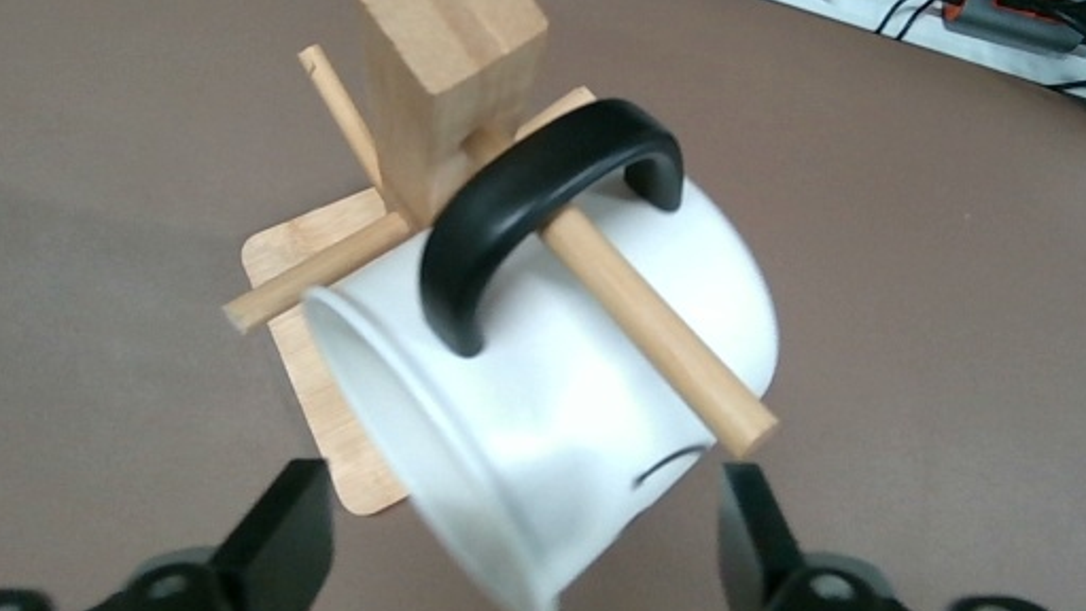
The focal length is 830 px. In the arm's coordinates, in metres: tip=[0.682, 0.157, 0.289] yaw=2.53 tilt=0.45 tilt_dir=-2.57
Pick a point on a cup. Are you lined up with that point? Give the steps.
Cup: at (529, 448)
Going straight down, the gripper lands at: (523, 519)
Gap right in the image ≈ 0.000 m
Gap up in the image ≈ 0.014 m
Image right, in the arm's axes = (cos(yaw), sin(yaw)) = (cos(2.53), sin(2.53)) = (-0.819, 0.574)
Image up, in the arm's axes = (-sin(yaw), cos(yaw)) = (-0.574, -0.819)
Move = gap right × image right + gap up × image up = 0.000 × (-0.819, 0.574) + 0.014 × (-0.574, -0.819) = (-0.008, -0.011) m
New position = tip + move = (0.682, 0.157) + (-0.008, -0.011) = (0.674, 0.146) m
Length of the move = √((-0.008)² + (-0.011)²) = 0.014 m
Lined up (within 0.02 m)? 0.014 < 0.02, so yes
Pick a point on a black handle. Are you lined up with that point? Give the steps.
Black handle: at (603, 136)
Going straight down, the gripper lands at: (523, 519)
Gap right in the image ≈ 0.011 m
Gap up in the image ≈ 0.068 m
Image right, in the arm's axes = (cos(yaw), sin(yaw)) = (cos(2.53), sin(2.53)) = (-0.819, 0.574)
Image up, in the arm's axes = (-sin(yaw), cos(yaw)) = (-0.574, -0.819)
Move = gap right × image right + gap up × image up = 0.011 × (-0.819, 0.574) + 0.068 × (-0.574, -0.819) = (-0.048, -0.049) m
New position = tip + move = (0.682, 0.157) + (-0.048, -0.049) = (0.634, 0.108) m
Length of the move = √((-0.048)² + (-0.049)²) = 0.069 m
Lined up (within 0.02 m)? 0.069 ≥ 0.02, so no
